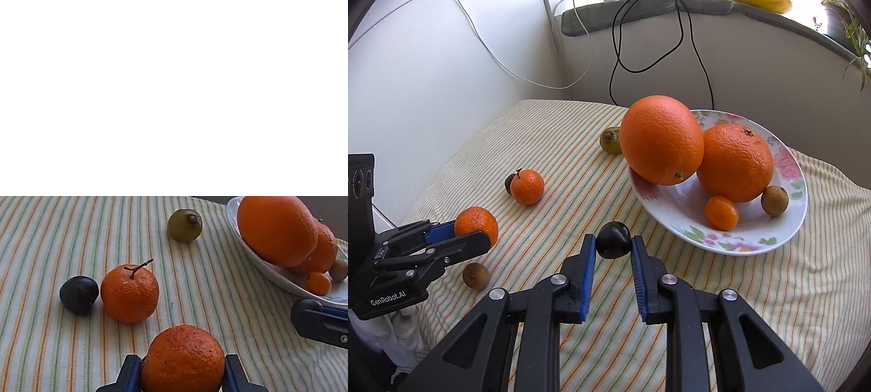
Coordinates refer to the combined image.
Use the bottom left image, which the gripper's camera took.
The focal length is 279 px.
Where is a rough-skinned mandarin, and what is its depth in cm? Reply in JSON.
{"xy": [183, 384], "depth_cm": 9.8}
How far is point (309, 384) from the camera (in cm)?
18.4
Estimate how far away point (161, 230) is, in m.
0.264
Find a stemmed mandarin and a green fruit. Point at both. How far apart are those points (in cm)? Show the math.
Stemmed mandarin: at (130, 292), depth ≈ 16.1 cm
Green fruit: at (184, 224), depth ≈ 24.5 cm
Difference in the image plane ≈ 6.9 cm
Depth difference = 24.5 - 16.1 = 8.4 cm
Total distance = √(difference in the image plane² + depth difference²) = √(6.9² + 8.4²) = 10.9 cm
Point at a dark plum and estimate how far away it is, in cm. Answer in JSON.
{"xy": [79, 294], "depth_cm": 16.2}
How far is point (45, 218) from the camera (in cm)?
22.0
